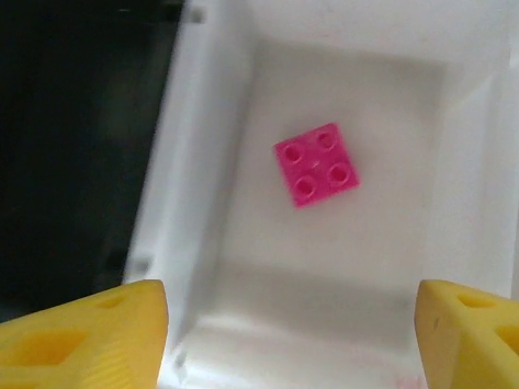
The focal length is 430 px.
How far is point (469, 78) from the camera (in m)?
0.176
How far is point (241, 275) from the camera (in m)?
0.213
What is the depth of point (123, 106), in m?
0.233
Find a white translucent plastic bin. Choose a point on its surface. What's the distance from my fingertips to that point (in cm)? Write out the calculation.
Where the fingertips would meet: at (291, 302), depth ≈ 9.3 cm
White translucent plastic bin: at (406, 47), depth ≈ 20.7 cm
Ahead = object depth − fingertip depth = 20.7 − 9.3 = 11.4 cm
Right of the fingertips ≈ 5.6 cm
Down from the fingertips ≈ -8.0 cm
Straight-line distance = √(ahead² + right² + down²) = √(11.4² + 5.6² + (-8.0)²) = 15.0 cm
